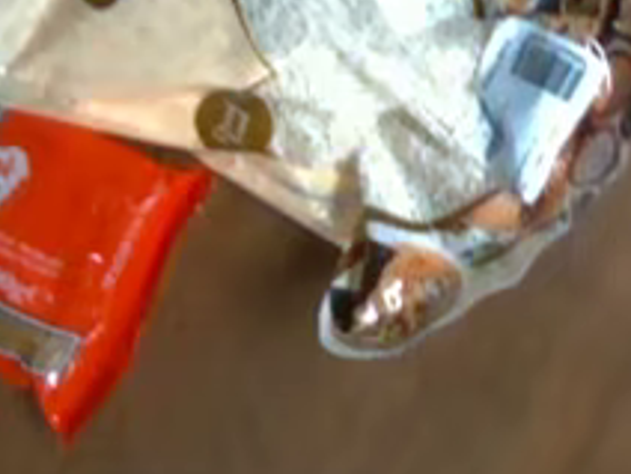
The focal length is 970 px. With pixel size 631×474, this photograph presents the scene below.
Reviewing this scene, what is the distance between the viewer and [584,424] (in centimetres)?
33.2

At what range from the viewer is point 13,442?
368mm

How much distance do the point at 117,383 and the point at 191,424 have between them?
29 mm

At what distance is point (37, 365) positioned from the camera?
33.0 centimetres

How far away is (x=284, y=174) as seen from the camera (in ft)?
1.050

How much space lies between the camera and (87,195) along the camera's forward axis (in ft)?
1.040

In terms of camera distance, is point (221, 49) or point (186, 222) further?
point (186, 222)

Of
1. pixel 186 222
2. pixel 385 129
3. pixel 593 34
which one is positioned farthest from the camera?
pixel 186 222

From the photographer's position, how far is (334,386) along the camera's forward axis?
345mm

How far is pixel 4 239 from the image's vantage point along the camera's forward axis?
0.320 m

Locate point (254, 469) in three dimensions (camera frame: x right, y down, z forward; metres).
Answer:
(-0.019, 0.081, 0.355)

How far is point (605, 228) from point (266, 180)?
0.113 meters

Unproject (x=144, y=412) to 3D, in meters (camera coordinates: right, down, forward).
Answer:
(-0.056, 0.060, 0.358)

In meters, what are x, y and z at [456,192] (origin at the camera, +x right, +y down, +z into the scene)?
(0.044, -0.014, 0.299)

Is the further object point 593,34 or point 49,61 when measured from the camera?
point 49,61

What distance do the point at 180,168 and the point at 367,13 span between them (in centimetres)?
7.8

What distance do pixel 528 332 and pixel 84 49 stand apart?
16.6 centimetres

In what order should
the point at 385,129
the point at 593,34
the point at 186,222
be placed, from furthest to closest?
the point at 186,222 > the point at 385,129 > the point at 593,34

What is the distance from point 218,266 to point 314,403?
2.25 inches

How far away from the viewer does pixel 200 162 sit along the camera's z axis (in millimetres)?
328

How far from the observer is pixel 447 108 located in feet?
0.979

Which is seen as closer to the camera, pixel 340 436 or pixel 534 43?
pixel 534 43

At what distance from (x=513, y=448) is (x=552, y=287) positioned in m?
0.060
